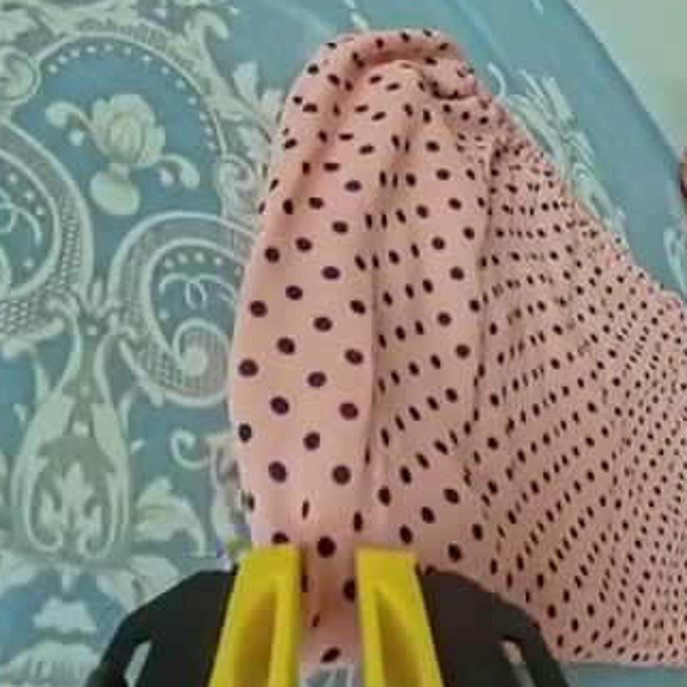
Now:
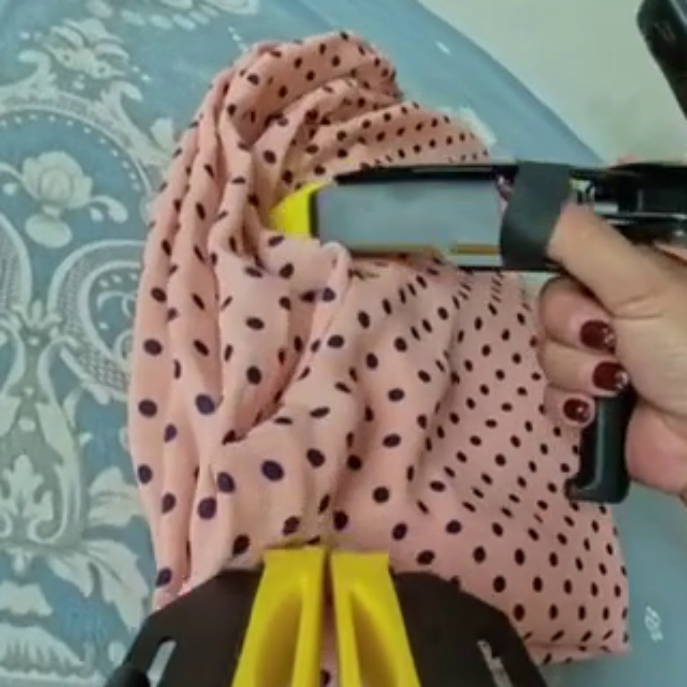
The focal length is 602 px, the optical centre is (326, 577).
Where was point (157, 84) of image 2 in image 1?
[245, 19]
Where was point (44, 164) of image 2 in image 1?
[115, 108]
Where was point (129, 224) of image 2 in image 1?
[201, 192]
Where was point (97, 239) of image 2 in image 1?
[166, 208]
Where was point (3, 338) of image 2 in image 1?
[60, 324]
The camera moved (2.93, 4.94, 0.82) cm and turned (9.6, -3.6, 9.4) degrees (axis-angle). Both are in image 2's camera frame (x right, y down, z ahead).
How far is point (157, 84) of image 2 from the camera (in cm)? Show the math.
Same point in image 1: (245, 19)
Lens distortion: too large to triangulate
Estimated depth ≈ 28.5 cm
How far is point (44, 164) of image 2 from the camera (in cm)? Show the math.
Same point in image 1: (115, 108)
Lens distortion: too large to triangulate
Estimated depth ≈ 22.6 cm
